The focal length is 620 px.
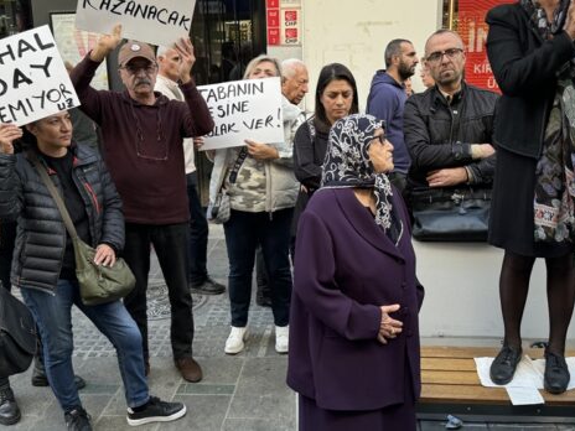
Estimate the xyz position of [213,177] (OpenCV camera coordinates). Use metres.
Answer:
(-0.53, -0.27, 4.50)

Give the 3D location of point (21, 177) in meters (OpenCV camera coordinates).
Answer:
(-1.33, -0.19, 3.13)

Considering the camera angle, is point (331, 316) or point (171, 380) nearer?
point (331, 316)

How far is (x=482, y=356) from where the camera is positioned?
11.1 ft

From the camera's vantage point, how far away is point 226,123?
432cm

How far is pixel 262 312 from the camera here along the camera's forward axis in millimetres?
5323

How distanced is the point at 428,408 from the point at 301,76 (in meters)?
2.74

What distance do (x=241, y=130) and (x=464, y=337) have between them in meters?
2.00

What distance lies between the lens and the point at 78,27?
343 cm

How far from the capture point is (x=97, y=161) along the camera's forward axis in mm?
3454

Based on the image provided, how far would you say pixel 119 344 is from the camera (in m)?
3.54

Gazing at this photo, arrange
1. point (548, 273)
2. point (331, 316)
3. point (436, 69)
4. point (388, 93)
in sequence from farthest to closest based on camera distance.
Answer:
point (388, 93), point (436, 69), point (548, 273), point (331, 316)

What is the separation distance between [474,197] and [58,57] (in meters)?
2.39

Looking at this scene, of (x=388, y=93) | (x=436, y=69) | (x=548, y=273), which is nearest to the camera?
(x=548, y=273)

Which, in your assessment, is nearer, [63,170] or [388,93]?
[63,170]

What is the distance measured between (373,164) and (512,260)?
96 centimetres

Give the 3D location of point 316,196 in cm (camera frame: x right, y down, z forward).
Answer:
(12, -8, 247)

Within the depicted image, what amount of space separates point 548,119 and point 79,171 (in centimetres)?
234

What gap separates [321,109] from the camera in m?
3.97

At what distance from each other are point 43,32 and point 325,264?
1992 millimetres

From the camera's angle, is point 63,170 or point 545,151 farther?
point 63,170

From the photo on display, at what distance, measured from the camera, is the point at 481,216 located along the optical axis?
11.4 ft

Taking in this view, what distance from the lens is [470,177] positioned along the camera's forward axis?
346 centimetres
